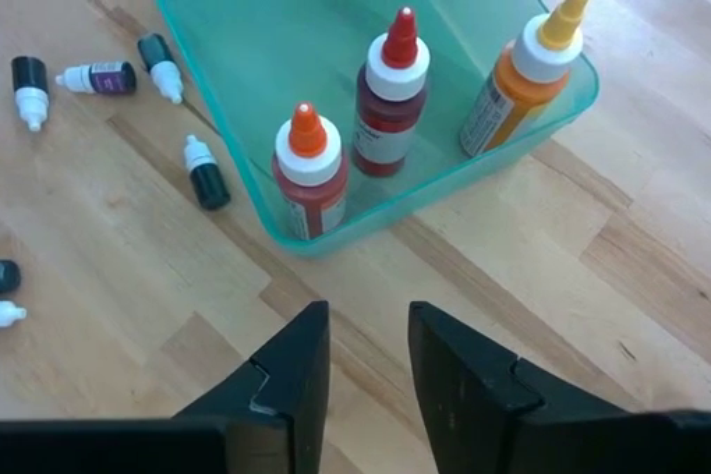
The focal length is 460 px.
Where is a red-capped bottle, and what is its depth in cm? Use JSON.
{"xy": [391, 81], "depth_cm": 19.5}
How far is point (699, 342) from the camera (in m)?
0.260
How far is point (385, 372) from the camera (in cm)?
25.6
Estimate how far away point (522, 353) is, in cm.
25.9
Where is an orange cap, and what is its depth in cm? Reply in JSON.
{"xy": [307, 140], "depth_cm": 17.6}
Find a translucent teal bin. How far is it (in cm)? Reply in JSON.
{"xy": [273, 50], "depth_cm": 30.9}
